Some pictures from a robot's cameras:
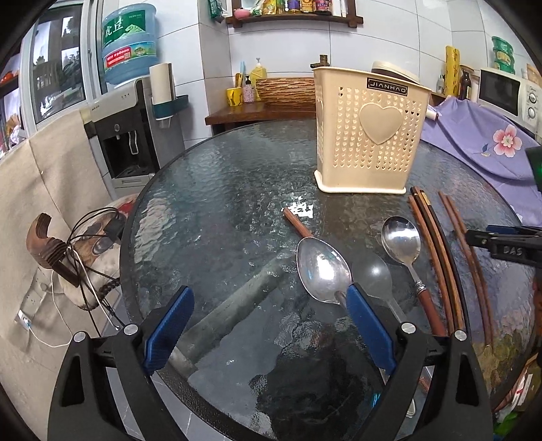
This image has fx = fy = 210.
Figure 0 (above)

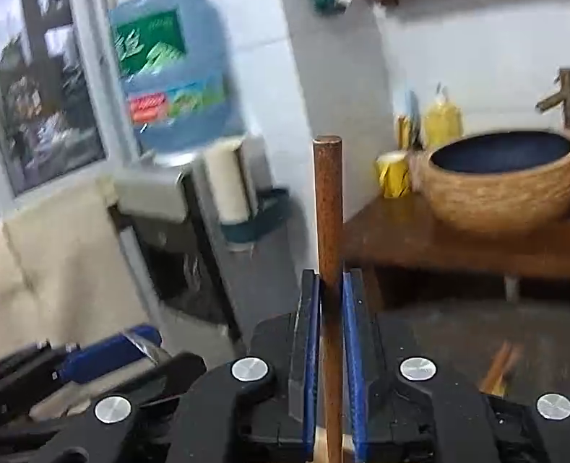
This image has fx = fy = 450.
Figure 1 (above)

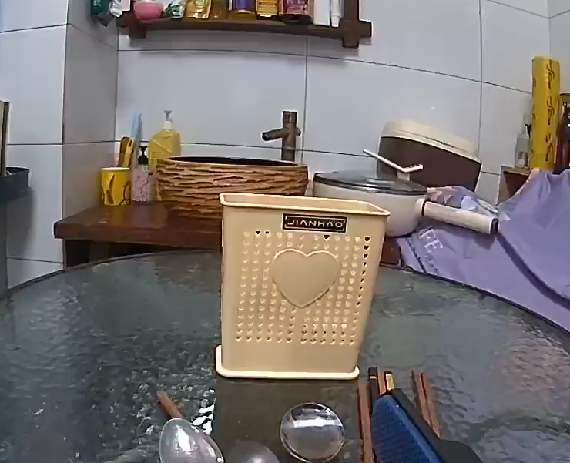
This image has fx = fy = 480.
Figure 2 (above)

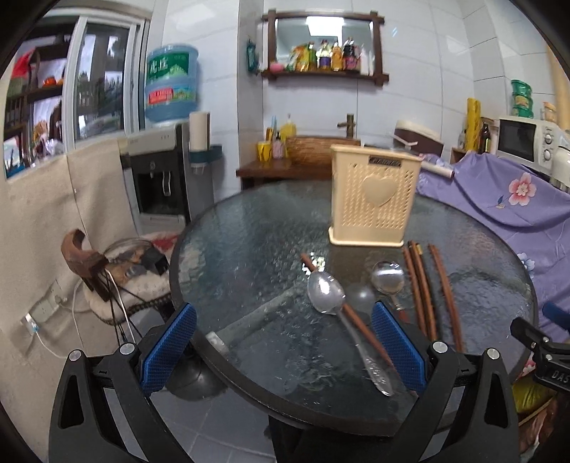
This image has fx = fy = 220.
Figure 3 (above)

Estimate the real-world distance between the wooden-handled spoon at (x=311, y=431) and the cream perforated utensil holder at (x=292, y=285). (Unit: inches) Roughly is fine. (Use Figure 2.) 5
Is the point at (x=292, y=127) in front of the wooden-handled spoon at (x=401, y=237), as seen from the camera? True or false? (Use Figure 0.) false
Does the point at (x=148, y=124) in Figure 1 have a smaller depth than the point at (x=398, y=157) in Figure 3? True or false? false
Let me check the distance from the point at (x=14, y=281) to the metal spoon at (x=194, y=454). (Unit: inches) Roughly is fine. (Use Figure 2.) 41
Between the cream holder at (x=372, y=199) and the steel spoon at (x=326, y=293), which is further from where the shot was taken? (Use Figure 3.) cream holder
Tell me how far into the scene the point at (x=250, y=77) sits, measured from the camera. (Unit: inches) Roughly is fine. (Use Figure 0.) 38
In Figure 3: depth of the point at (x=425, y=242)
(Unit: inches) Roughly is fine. 14
